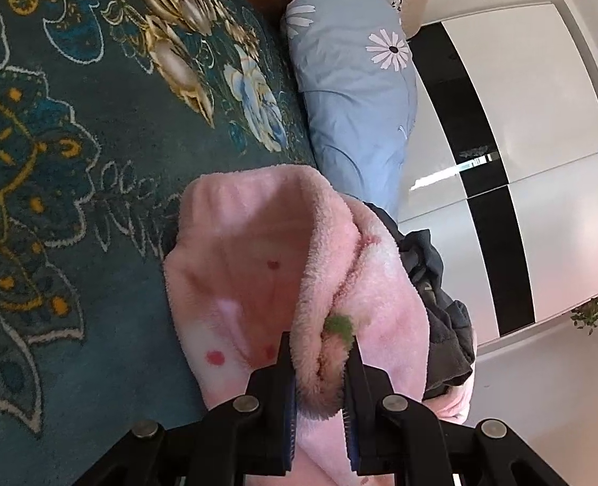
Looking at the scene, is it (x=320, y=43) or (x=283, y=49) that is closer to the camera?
(x=320, y=43)

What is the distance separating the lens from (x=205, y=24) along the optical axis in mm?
348

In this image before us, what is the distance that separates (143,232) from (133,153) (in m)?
0.05

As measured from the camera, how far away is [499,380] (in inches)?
111.13

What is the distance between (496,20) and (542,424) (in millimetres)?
3196

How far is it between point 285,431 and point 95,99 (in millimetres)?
186

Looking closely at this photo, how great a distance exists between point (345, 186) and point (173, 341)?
598 mm

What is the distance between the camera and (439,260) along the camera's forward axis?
19.42 inches

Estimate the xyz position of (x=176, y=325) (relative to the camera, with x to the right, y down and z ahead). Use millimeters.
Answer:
(-64, 42, 157)

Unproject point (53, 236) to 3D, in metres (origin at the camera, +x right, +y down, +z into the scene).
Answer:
(-0.098, -0.004, 0.103)

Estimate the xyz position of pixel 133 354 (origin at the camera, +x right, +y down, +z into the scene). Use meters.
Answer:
(-0.073, 0.048, 0.125)

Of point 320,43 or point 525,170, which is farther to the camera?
point 525,170

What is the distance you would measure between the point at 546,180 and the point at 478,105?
2.104ft

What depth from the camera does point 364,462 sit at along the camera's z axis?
6.3cm

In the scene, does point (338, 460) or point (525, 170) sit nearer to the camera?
point (338, 460)

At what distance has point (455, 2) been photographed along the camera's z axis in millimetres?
1311

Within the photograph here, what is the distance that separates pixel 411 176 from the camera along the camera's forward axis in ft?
5.85

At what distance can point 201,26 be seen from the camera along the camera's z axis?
0.34 m

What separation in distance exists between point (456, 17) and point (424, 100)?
627mm

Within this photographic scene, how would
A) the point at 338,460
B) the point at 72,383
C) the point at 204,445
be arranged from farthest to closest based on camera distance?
1. the point at 338,460
2. the point at 72,383
3. the point at 204,445

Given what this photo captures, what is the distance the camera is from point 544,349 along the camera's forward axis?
9.232ft

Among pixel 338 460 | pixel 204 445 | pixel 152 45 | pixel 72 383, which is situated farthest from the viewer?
pixel 152 45

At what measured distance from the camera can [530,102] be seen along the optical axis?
148.2cm
